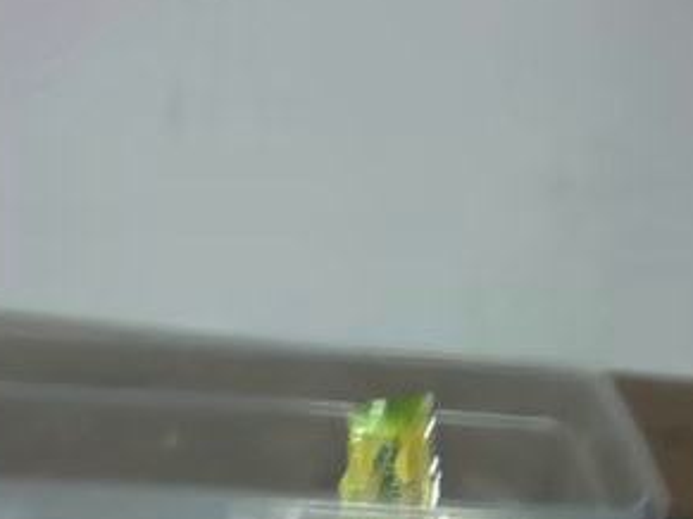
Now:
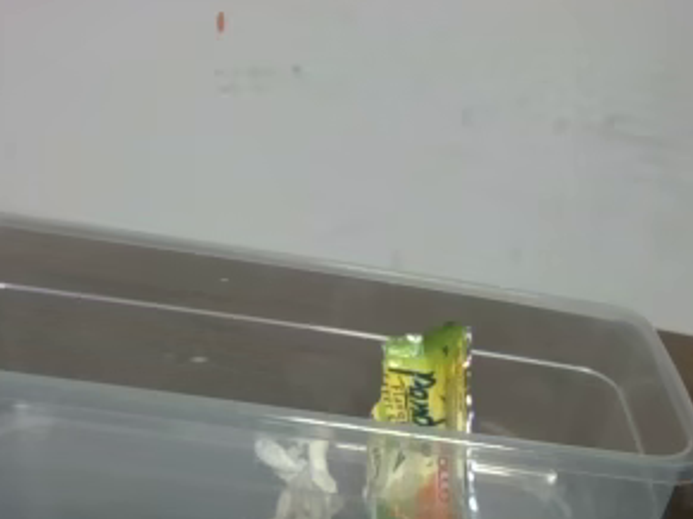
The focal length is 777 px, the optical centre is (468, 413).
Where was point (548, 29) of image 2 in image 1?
[490, 98]
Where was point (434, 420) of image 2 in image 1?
[403, 483]
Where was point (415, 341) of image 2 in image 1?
[379, 409]
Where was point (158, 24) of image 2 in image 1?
[114, 120]
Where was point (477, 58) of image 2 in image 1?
[424, 129]
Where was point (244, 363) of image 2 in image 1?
[213, 443]
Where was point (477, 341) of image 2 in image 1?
[440, 404]
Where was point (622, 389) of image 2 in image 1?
[584, 440]
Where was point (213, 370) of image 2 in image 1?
[183, 452]
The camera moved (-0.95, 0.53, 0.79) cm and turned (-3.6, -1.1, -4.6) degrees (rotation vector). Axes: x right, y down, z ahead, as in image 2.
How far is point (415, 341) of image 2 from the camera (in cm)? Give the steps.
Same point in image 1: (379, 409)
Lens distortion: small
Without the rotation = (379, 409) rotated by (3.6, 1.1, 4.6) degrees = (396, 354)
Shift in x = 396 - 415 = -19 px
Pixels from centre = 396 - 468 = -72 px
Depth = (focal length × move right - pixels from centre × move ahead) / shift = (777 × (-0.95) - (-72) × 0.79) / (-19) = (-738.15 - (-56.88)) / (-19) = -681.27 / (-19) = 35.9 cm
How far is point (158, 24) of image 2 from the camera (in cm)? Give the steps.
Same point in image 1: (114, 120)
Lens distortion: small
Without the rotation = (114, 120) rotated by (3.6, 1.1, 4.6) degrees = (149, 38)
Shift in y = 38 - 24 = 14 px
Pixels from centre = 38 - 413 = -375 px
Depth = (focal length × move down - pixels from centre × move ahead) / shift = (777 × 0.53 - (-375) × 0.79) / 14 = (411.81 - (-296.25)) / 14 = 708.06 / 14 = 50.6 cm
